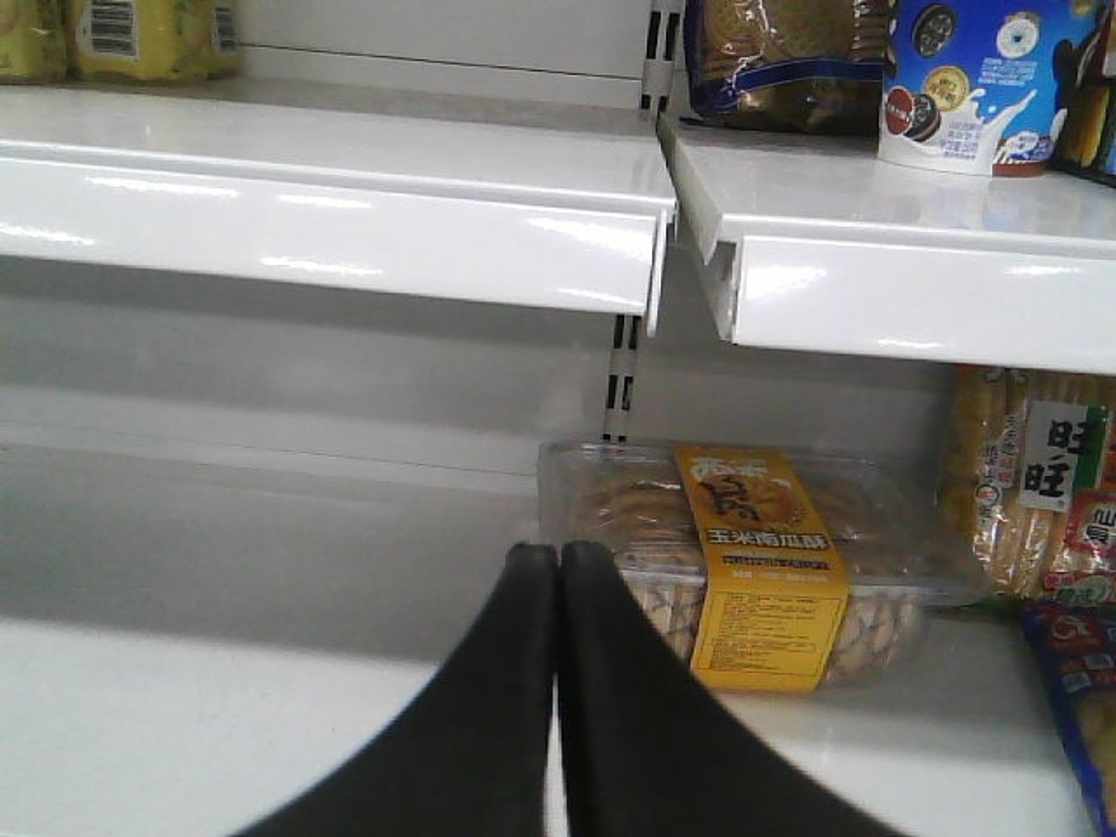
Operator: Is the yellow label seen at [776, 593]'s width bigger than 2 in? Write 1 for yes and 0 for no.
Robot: 1
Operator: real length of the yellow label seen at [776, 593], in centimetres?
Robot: Probably 15.4 cm.
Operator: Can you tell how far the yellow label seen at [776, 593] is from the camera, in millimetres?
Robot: Around 442 mm.
